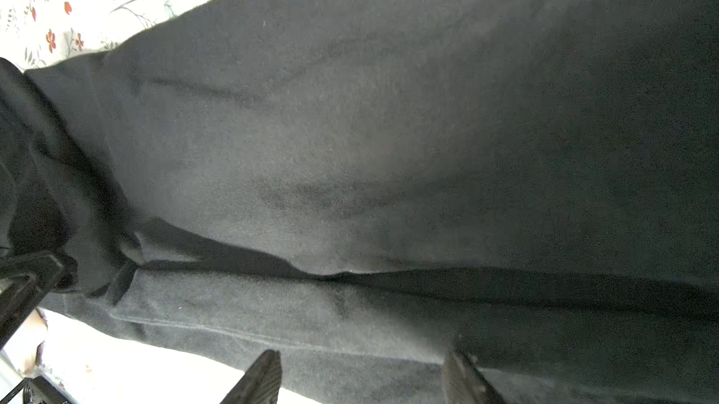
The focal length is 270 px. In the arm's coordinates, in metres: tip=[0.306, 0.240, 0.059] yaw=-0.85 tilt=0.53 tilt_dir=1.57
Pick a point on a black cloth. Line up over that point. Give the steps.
Black cloth: at (359, 176)
Spot straight below the gripper: (385, 326)
Error right in the image ≈ -0.015 m
Error up in the image ≈ 0.062 m
Image right, in the arm's axes = (cos(yaw), sin(yaw)) = (cos(-0.85), sin(-0.85)) = (0.660, -0.751)
Image up, in the arm's axes = (-sin(yaw), cos(yaw)) = (0.751, 0.660)
Move = error right × image right + error up × image up = -0.015 × (0.660, -0.751) + 0.062 × (0.751, 0.660) = (0.037, 0.052) m
Goal = tip + move = (0.306, 0.240) + (0.037, 0.052) = (0.343, 0.292) m
Length of the move = √(0.037² + 0.052²) = 0.064 m
Lined up already (within 0.02 m)? 0.064 ≥ 0.02, so no
